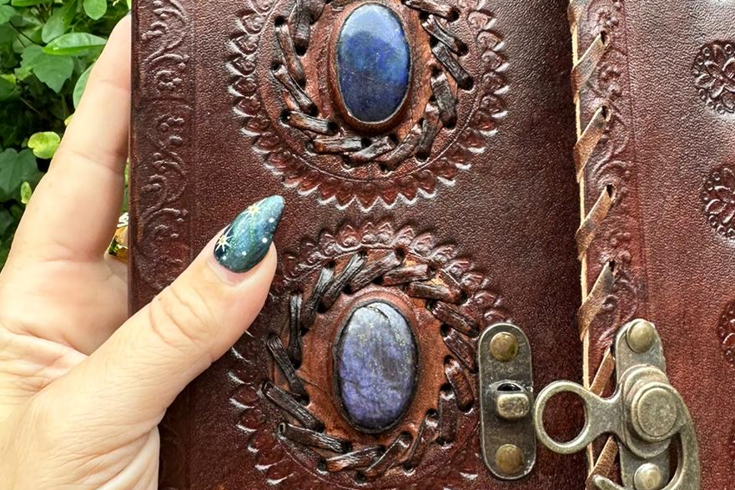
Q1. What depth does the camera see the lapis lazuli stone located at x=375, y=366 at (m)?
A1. About 0.283 m from the camera.

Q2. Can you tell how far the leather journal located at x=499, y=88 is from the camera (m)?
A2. The leather journal located at x=499, y=88 sits about 0.300 m away.

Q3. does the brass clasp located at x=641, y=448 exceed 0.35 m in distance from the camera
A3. No.

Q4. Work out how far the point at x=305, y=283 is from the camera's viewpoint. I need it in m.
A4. The point at x=305, y=283 sits about 0.286 m away.

